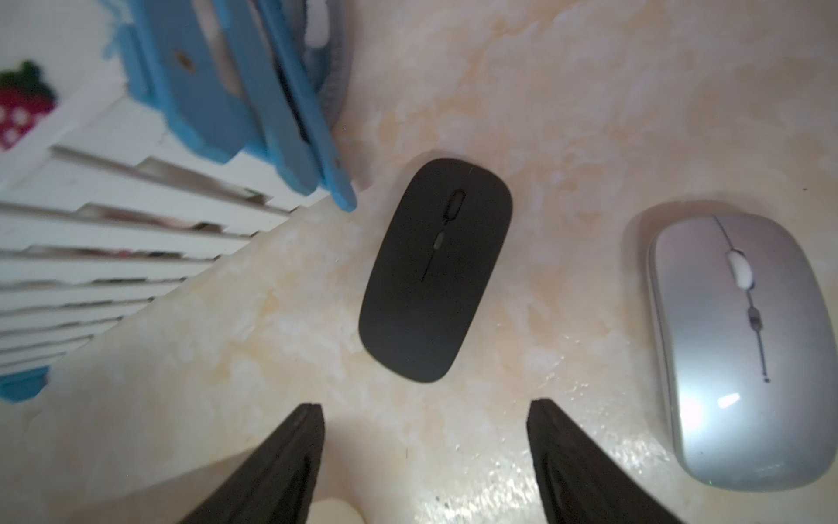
What's the as-the-crow-flies distance from the black mouse located at (446, 232) to the silver mouse located at (743, 328) (cm)? 12.7 centimeters
From end to end, how long is the black mouse located at (446, 232) (cm)? 11.1 centimeters
need width of the black mouse located at (446, 232)
(Unit: cm) 5.8 centimeters
